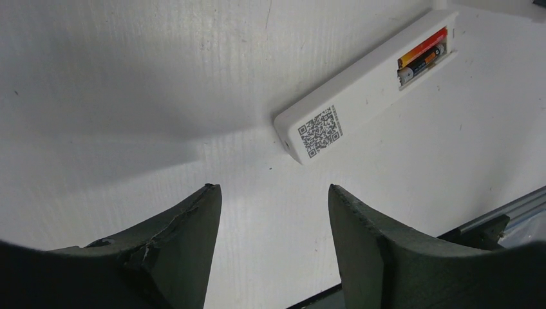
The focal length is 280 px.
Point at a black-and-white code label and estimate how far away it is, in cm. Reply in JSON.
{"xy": [321, 132], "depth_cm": 17.9}
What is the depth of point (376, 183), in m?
0.265
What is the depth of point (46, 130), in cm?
12.8
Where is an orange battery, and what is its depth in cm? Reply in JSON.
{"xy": [440, 35], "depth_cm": 19.6}
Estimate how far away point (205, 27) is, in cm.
14.1
